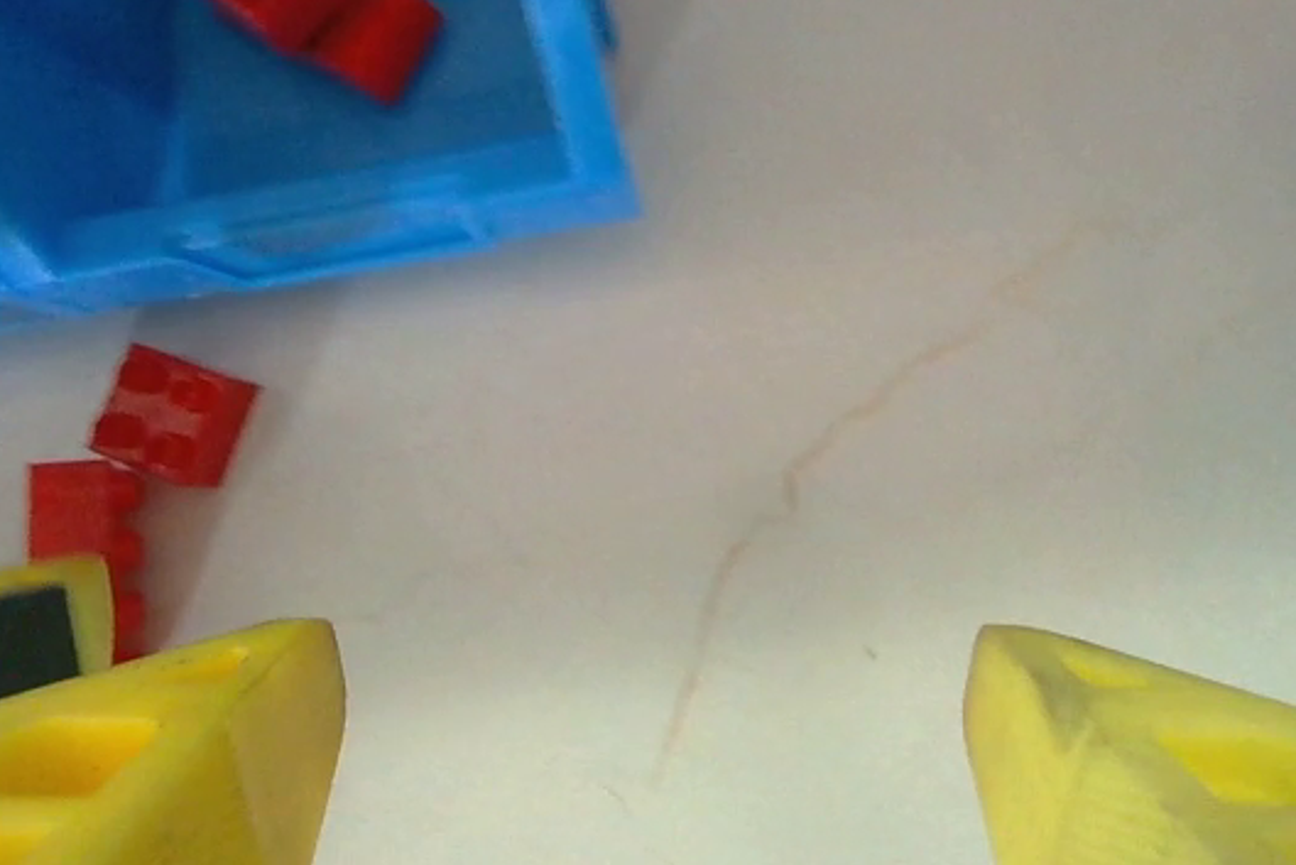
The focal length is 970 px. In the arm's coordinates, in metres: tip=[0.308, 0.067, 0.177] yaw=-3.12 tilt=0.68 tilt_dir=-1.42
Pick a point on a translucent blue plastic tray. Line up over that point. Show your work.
Translucent blue plastic tray: at (86, 143)
Spot straight below the gripper: (719, 584)
Error right in the picture: about -0.162 m
Error up in the picture: about 0.112 m
Picture right, in the arm's axes = (cos(yaw), sin(yaw)) = (cos(-3.12), sin(-3.12)) = (-1.000, -0.022)
Picture up, in the arm's axes = (-sin(yaw), cos(yaw)) = (0.022, -1.000)
Move = error right * picture right + error up * picture up = -0.162 * (-1.000, -0.022) + 0.112 * (0.022, -1.000) = (0.164, -0.108) m
Goal = tip + move = (0.308, 0.067) + (0.164, -0.108) = (0.472, -0.041) m
Length of the move = sqrt(0.164^2 + (-0.108)^2) = 0.196 m
Lined up to begin with (within 0.02 m)? 0.196 >= 0.02, so no
